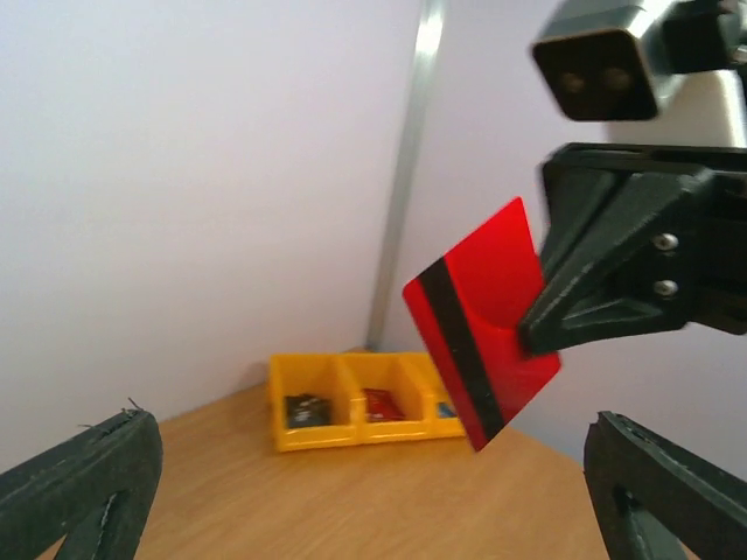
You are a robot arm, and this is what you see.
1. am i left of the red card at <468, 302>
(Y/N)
Y
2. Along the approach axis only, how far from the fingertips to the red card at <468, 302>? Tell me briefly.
Still 2.1 inches.
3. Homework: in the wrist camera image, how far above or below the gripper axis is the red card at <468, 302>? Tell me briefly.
Estimate: 0.1 inches up.
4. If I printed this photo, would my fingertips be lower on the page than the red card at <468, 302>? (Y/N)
Y.
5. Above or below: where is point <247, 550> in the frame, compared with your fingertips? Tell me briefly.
Point <247, 550> appears below the fingertips in the frame.
